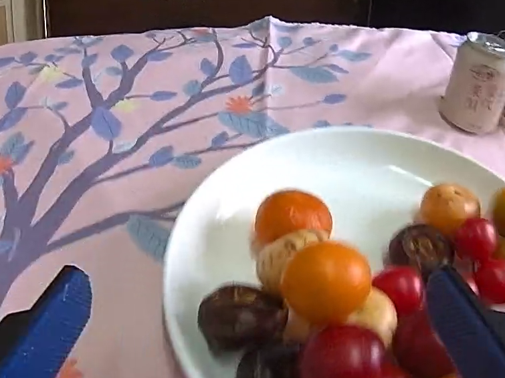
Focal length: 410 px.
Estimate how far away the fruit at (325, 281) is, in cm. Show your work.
Actual size ≈ 3.5 cm
Edge pixels: (299, 314), (353, 248)
Size in pixels = √((353 − 299)² + (314 − 248)²) = 85 px
Depth = focal length × actual size / size in pixels = 410 × 3.5 / 85 = 16.9 cm
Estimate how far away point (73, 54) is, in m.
0.452
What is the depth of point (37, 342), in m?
0.077
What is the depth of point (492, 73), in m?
0.333
